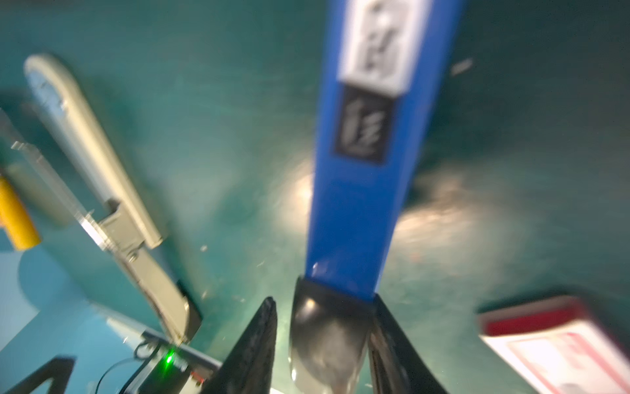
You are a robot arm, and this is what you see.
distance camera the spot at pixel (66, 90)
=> I'd estimate 5.6 inches.
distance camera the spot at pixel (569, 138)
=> I'd estimate 2.7 inches.
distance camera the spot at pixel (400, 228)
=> I'd estimate 4.2 inches.
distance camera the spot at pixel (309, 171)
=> I'd estimate 4.4 inches.
